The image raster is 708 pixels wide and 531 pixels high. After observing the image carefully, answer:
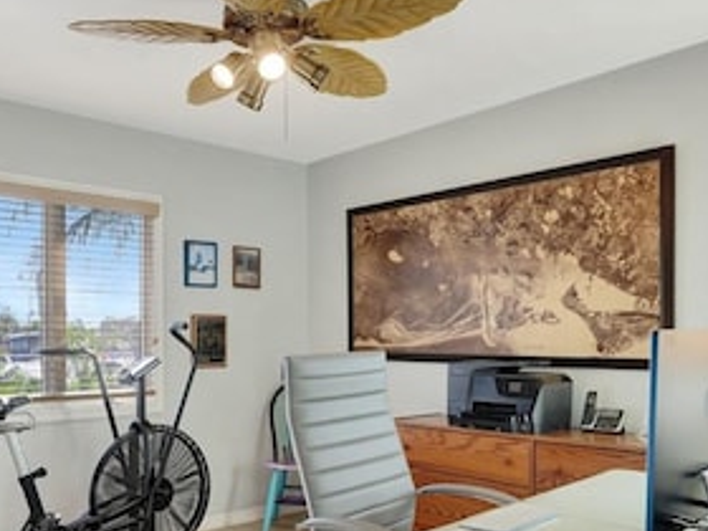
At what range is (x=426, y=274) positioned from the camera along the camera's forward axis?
4.22 meters

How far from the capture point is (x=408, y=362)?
4.28 m

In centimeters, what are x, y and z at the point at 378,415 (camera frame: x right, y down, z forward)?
(7, 52, 232)

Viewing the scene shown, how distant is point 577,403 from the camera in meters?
3.56

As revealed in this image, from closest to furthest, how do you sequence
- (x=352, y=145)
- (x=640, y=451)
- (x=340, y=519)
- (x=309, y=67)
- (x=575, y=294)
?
(x=340, y=519), (x=309, y=67), (x=640, y=451), (x=575, y=294), (x=352, y=145)

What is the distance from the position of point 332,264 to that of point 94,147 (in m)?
1.80

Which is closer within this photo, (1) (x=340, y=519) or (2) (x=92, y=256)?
(1) (x=340, y=519)

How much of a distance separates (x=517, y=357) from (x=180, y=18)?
2.40 meters

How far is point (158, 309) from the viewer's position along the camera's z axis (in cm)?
386

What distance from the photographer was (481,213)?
4.00 meters

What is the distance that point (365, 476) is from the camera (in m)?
2.15

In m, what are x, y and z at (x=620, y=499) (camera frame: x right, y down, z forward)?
(0.71, 0.65, 1.95)

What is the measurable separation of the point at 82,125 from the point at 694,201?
3.02m

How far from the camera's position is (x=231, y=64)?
229cm

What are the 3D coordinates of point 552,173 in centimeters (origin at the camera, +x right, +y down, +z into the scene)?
(95, -44, 374)

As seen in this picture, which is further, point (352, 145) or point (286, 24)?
point (352, 145)

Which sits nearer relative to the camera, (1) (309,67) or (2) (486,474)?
(1) (309,67)

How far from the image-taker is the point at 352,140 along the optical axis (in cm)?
445

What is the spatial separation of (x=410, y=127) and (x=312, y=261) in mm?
1176

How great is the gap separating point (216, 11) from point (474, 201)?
1.92m

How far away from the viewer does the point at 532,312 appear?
3.76 meters

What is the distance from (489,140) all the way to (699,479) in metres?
2.82

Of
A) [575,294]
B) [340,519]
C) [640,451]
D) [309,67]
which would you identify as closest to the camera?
[340,519]
